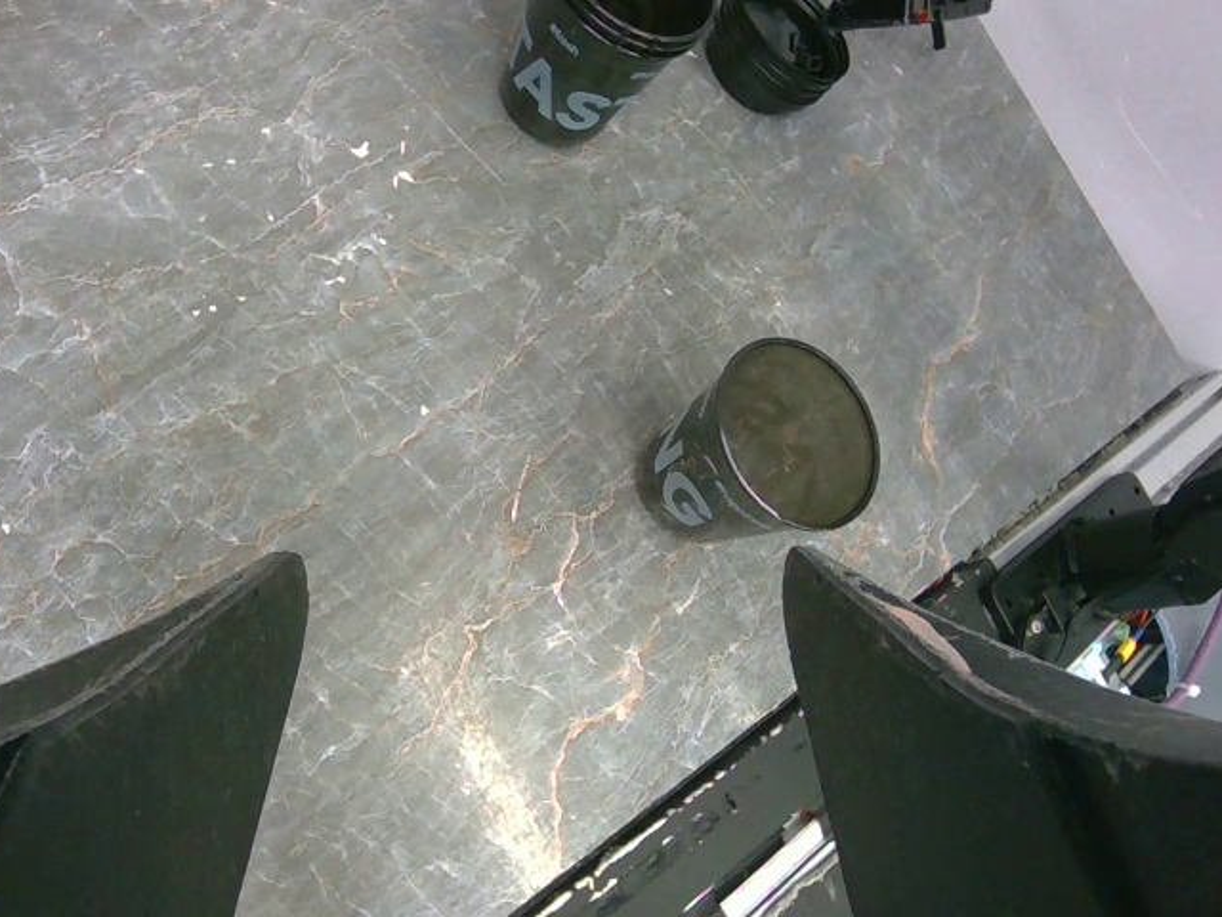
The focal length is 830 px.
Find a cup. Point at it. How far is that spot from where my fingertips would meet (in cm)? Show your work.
Where the fingertips would meet: pixel (540, 564), depth: about 14.9 cm
Cup: pixel (760, 467), depth: about 34.3 cm
Forward = object depth - fingertip depth = 34.3 - 14.9 = 19.4 cm
Right of the fingertips: about 8.9 cm
Down from the fingertips: about -1.6 cm
Distance = sqrt(forward^2 + right^2 + down^2) = sqrt(19.4^2 + 8.9^2 + (-1.6)^2) = 21.4 cm
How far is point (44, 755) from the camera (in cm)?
7.2
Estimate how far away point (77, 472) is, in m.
0.324
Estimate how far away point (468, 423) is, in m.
0.400
